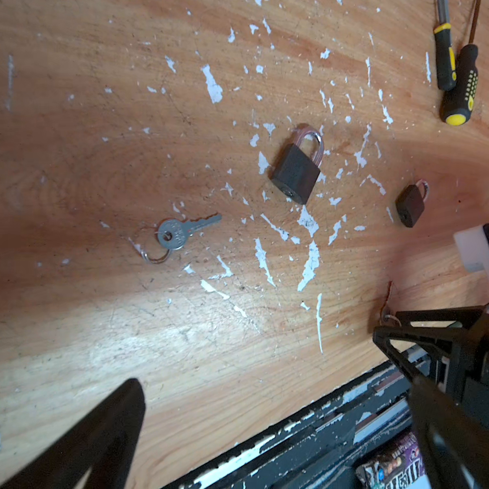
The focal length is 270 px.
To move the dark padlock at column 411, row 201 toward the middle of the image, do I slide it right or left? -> left
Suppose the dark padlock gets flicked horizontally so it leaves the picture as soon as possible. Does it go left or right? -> right
